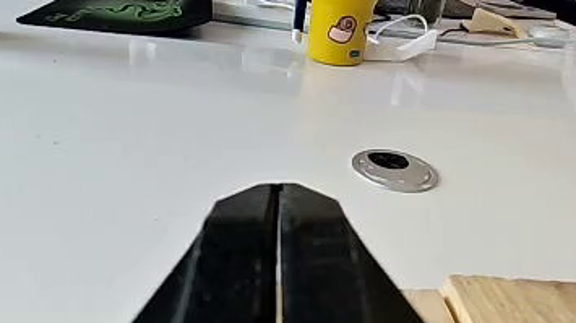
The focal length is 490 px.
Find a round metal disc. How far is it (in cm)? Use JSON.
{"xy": [399, 171], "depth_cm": 33.2}
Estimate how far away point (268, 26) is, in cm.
71.2
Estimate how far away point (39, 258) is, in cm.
22.4
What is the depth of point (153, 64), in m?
0.50
